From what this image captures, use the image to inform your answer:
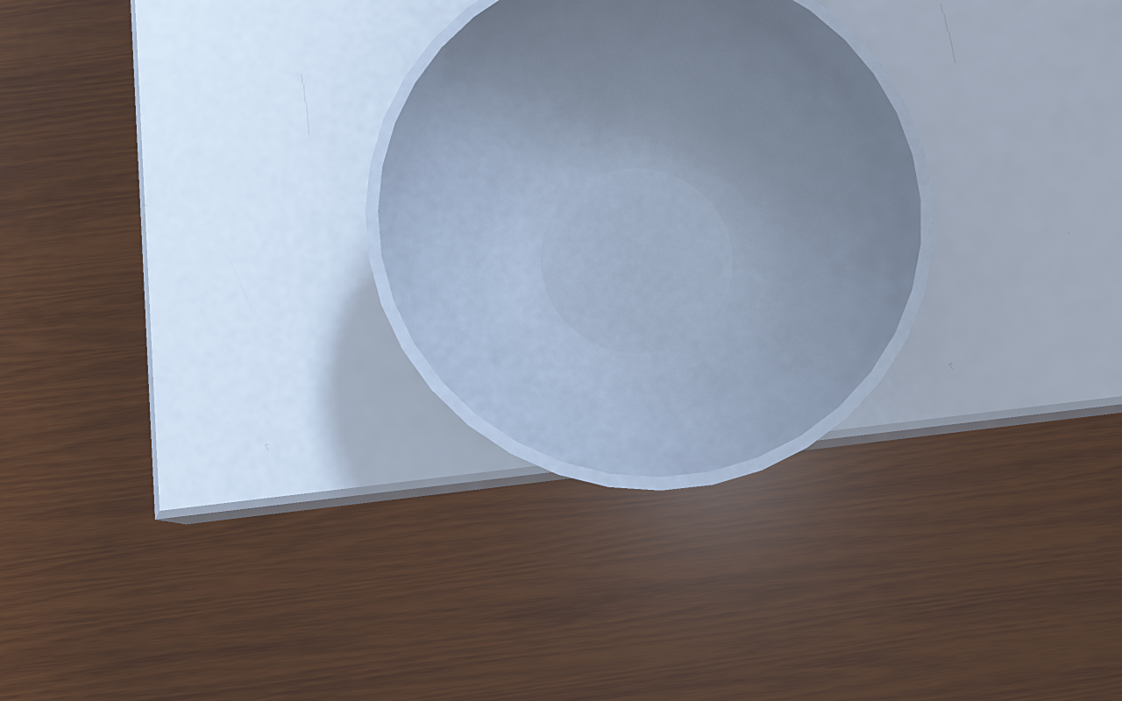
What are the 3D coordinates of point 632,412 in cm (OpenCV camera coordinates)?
(1.9, 1.6, 29.8)

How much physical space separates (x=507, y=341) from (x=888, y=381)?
0.105 meters

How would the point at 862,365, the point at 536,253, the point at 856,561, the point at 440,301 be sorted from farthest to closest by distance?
1. the point at 856,561
2. the point at 536,253
3. the point at 440,301
4. the point at 862,365

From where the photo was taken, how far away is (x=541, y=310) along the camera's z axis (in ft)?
1.020

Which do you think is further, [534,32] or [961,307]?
[961,307]

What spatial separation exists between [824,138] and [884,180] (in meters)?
0.023

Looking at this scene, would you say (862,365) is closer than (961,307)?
Yes

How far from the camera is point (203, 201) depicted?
12.66 inches

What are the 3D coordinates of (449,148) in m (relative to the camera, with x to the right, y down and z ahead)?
(-0.029, -0.053, 0.297)

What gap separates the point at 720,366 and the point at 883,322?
49mm

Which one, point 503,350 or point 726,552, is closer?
point 503,350

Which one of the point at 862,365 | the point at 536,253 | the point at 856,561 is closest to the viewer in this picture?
the point at 862,365

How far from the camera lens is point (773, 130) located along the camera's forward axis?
308mm

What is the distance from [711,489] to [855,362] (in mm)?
676

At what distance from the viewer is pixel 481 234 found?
1.012 feet

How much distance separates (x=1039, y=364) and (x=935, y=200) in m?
0.054

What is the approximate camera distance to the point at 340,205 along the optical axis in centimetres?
32.2

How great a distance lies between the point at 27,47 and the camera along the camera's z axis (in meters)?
1.016

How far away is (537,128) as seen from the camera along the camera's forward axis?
0.313m

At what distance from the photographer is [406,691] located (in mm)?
905

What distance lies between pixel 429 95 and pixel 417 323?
0.058 metres

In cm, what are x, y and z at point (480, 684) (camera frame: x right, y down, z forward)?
(-6.4, 26.7, 90.6)

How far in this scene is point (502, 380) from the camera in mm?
291
